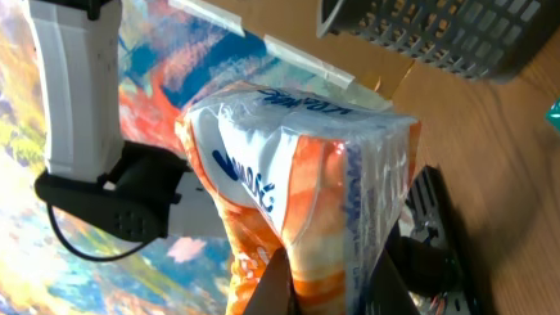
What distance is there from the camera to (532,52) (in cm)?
53.0

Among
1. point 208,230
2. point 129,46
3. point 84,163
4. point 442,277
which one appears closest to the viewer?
point 84,163

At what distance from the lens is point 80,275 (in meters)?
1.53

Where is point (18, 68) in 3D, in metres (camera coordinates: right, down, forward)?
(-0.646, -0.222, 1.090)

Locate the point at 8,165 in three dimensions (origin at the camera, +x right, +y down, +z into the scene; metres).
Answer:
(-0.767, 0.019, 1.267)

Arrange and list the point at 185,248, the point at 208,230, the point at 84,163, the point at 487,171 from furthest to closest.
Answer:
the point at 185,248
the point at 487,171
the point at 208,230
the point at 84,163

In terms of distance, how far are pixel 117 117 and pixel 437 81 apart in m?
0.60

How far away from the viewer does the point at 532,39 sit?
51.7cm

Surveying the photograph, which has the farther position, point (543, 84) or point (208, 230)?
point (543, 84)

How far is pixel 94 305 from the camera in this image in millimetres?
1616

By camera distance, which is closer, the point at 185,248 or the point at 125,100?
the point at 125,100

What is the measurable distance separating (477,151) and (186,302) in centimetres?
127.4

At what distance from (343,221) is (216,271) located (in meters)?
1.46

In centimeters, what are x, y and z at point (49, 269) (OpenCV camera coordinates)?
(-77.3, 37.5, 151.8)

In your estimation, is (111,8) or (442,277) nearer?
(111,8)

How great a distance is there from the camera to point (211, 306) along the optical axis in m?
1.57

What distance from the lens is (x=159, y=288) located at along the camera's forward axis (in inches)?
60.58

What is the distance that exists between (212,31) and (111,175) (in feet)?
1.99

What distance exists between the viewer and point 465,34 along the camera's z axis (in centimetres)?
51.3

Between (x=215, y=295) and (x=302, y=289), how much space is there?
154.6 centimetres

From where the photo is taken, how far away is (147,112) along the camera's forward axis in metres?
1.13

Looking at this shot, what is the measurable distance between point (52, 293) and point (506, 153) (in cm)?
160.9

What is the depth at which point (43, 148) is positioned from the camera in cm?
122.1
